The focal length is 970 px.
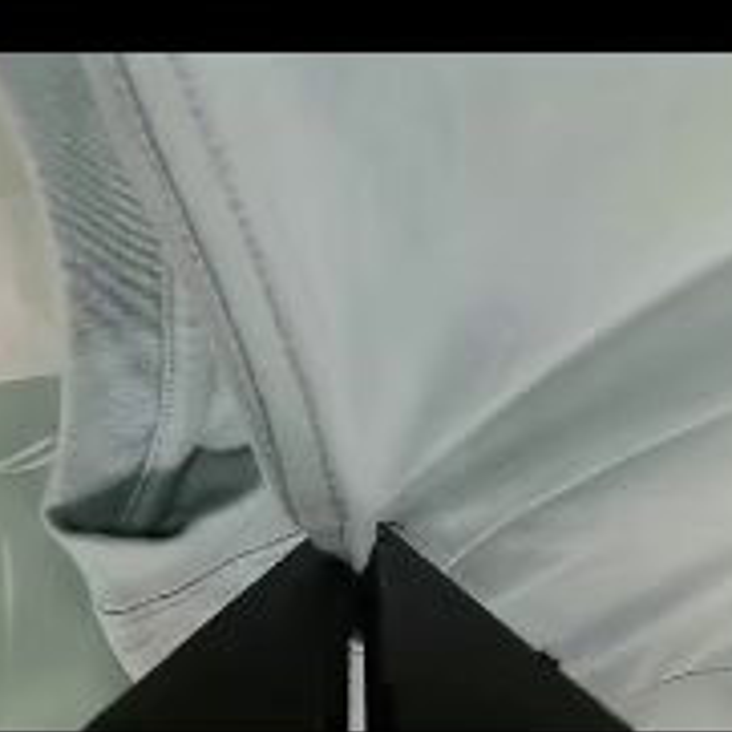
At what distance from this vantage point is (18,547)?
22.1 centimetres

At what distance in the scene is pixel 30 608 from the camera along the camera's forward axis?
23.1 cm

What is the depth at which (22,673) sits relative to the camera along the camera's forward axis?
24.1 centimetres

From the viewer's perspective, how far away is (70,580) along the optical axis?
231mm

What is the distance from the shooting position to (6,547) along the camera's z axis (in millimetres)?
220

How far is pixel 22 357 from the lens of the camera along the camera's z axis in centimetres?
19.6

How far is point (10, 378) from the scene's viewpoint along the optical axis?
19.8 centimetres

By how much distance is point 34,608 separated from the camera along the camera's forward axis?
0.760ft
